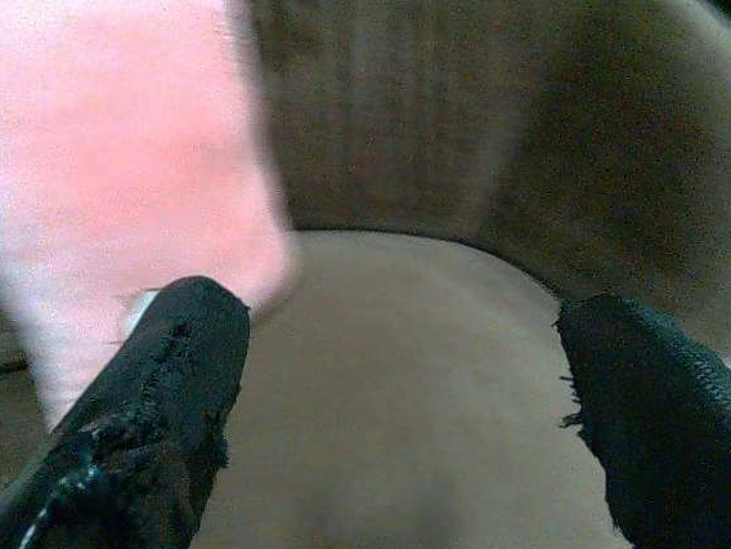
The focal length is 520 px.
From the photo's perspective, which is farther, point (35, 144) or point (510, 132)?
point (510, 132)

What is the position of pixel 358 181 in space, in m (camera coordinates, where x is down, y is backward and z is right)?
(-0.108, -0.607, -0.009)

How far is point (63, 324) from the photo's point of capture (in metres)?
0.379

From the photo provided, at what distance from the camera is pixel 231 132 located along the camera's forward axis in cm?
44.2

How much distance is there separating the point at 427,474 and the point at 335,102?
38.2cm

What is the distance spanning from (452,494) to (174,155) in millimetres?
351

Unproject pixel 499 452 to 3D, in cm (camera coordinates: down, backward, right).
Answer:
(15.7, -46.2, 11.8)

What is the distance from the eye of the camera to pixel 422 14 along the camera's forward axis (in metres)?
0.546

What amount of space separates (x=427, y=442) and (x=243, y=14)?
43.9 cm

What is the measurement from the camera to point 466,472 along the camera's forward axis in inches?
17.51

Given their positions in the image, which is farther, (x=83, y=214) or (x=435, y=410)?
(x=435, y=410)

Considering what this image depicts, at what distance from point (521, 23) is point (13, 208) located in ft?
1.647

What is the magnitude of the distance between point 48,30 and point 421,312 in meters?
0.408

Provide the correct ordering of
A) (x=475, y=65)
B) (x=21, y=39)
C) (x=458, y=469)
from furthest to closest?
(x=475, y=65) > (x=458, y=469) > (x=21, y=39)

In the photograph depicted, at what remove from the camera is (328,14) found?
1.737 feet

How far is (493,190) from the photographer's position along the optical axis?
62.8cm

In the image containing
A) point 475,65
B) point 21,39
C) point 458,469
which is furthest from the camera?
point 475,65

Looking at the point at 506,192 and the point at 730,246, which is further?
the point at 506,192

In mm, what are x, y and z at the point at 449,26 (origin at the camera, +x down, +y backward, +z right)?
(-264, -551, 89)

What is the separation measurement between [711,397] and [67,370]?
1.397 feet

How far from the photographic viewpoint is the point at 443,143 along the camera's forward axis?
600 millimetres

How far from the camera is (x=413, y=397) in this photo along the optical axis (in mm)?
481

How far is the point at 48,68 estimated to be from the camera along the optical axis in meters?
0.329
